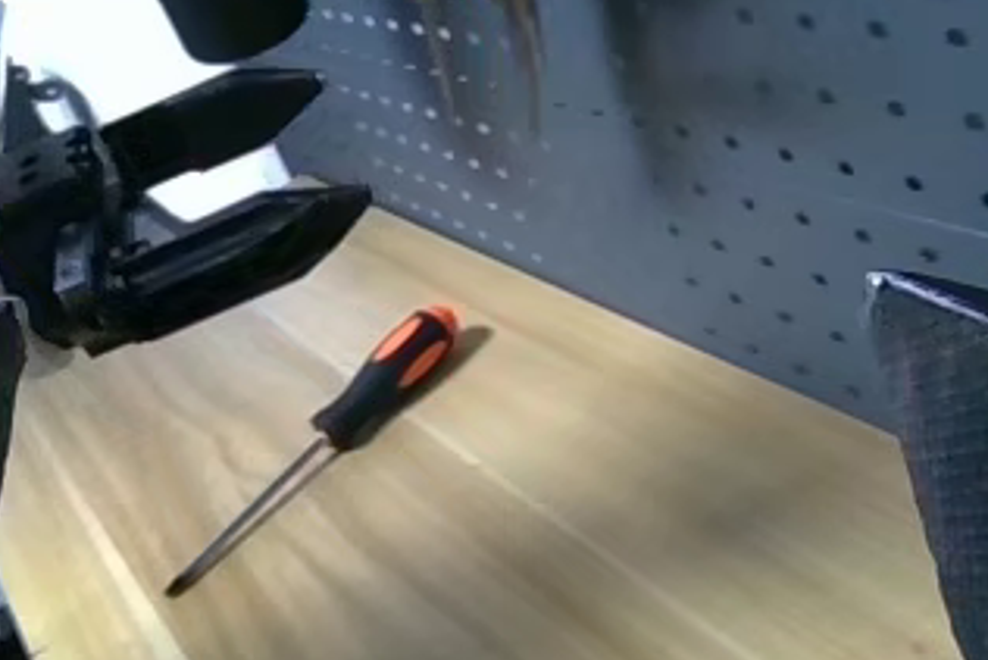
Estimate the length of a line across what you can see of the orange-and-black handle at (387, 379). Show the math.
Physical span ≈ 8.4 cm
Opposite edges: (327, 440), (453, 314)
Span in the image = √((453 − 327)² + (440 − 314)²) = 178 px
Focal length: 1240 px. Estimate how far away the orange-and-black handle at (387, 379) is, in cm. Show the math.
Depth = focal length × physical span / span in the image = 1240 × 8.4 / 178 = 58.5 cm
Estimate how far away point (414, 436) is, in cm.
54.4
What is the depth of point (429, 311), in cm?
58.3
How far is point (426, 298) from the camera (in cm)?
64.1
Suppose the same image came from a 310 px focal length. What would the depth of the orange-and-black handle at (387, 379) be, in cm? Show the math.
Depth = focal length × physical span / span in the image = 310 × 8.4 / 178 = 14.6 cm
